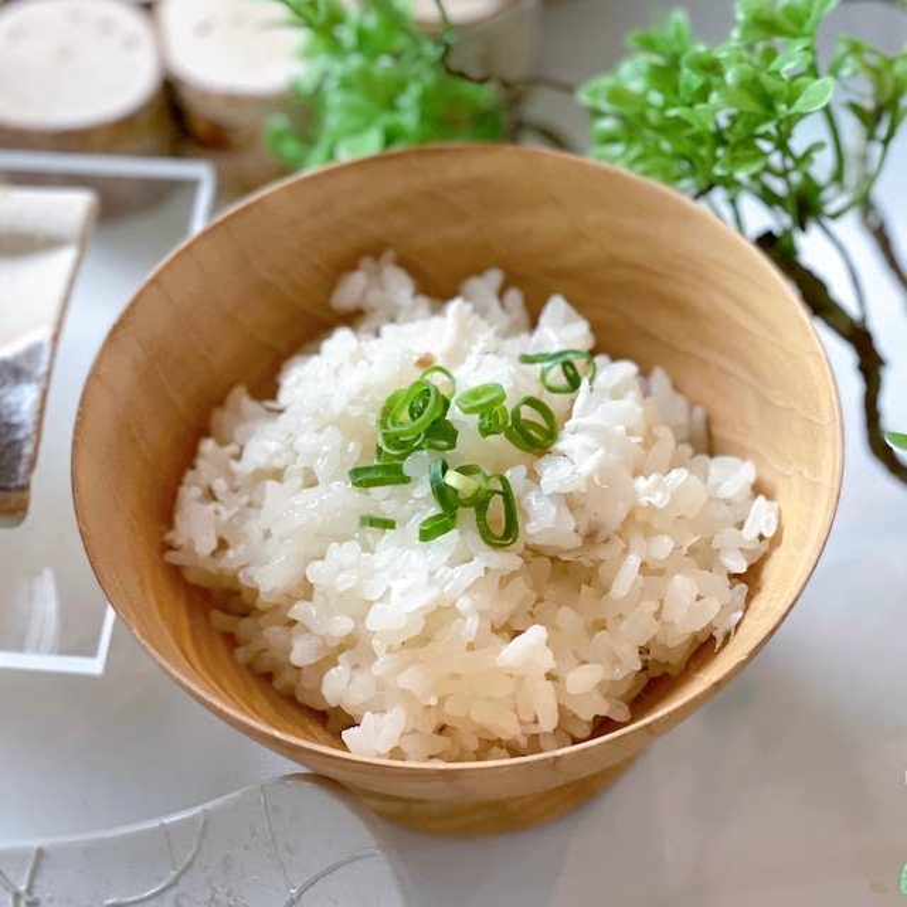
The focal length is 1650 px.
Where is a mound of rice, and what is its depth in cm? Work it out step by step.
Position in the image: (452, 591)
Endpoints: (176, 506), (758, 557)
Span in the image = sqrt((758 - 176)^2 + (557 - 506)^2) = 584 px
Physical span: about 9.1 cm
Depth = focal length * physical span / span in the image = 1650 * 9.1 / 584 = 25.7 cm
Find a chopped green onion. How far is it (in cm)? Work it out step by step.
Position in the image: (564, 367)
Endpoints: (520, 360), (594, 373)
Span in the image = sqrt((594 - 520)^2 + (373 - 360)^2) = 75 px
Physical span: about 1.2 cm
Depth = focal length * physical span / span in the image = 1650 * 1.2 / 75 = 26.4 cm
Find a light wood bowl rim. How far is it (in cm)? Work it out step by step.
Position in the image: (571, 750)
Endpoints: (72, 449), (832, 523)
Span in the image = sqrt((832 - 72)^2 + (523 - 449)^2) = 764 px
Physical span: about 10.6 cm
Depth = focal length * physical span / span in the image = 1650 * 10.6 / 764 = 22.9 cm
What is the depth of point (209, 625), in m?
0.268
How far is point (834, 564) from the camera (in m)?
0.302
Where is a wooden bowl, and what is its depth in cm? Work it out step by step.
Position in the image: (442, 243)
Endpoints: (74, 481), (822, 350)
Span in the image = sqrt((822 - 74)^2 + (481 - 350)^2) = 759 px
Physical span: about 12.7 cm
Depth = focal length * physical span / span in the image = 1650 * 12.7 / 759 = 27.6 cm
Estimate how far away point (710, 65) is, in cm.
27.2
